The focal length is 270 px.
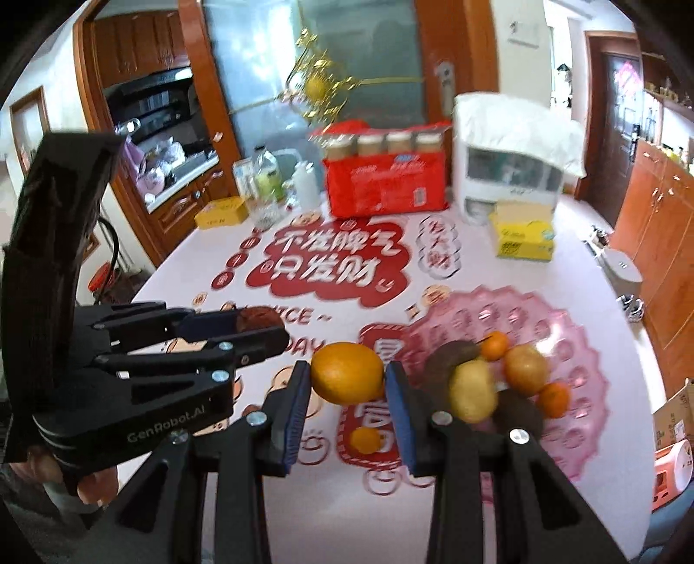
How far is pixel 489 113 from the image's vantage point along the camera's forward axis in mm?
359

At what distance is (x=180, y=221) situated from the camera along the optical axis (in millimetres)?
1398

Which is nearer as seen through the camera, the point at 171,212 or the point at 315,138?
the point at 315,138

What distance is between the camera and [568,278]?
39.2 centimetres

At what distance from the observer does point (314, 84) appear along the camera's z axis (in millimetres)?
543

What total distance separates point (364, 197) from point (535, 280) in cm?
40.9

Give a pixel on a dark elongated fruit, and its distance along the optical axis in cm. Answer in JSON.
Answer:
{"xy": [446, 353], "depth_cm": 28.0}

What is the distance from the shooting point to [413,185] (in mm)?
553

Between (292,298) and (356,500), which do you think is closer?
(356,500)

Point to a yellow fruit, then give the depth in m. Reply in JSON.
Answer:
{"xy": [473, 390], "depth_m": 0.235}

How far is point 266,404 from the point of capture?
0.290 feet

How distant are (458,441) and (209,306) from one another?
0.52 metres

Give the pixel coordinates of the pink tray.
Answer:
[577,329]

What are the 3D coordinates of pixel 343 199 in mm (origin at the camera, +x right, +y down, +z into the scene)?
(-10, -228, 584)

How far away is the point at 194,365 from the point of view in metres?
0.10

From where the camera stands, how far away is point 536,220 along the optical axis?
41.5cm

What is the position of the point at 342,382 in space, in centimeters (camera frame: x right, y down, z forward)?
(-0.3, 3.7, 11.3)

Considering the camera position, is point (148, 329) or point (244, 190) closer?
point (148, 329)

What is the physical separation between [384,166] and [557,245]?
0.44 meters

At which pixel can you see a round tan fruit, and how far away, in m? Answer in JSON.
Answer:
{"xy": [525, 368], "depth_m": 0.241}

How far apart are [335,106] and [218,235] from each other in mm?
495
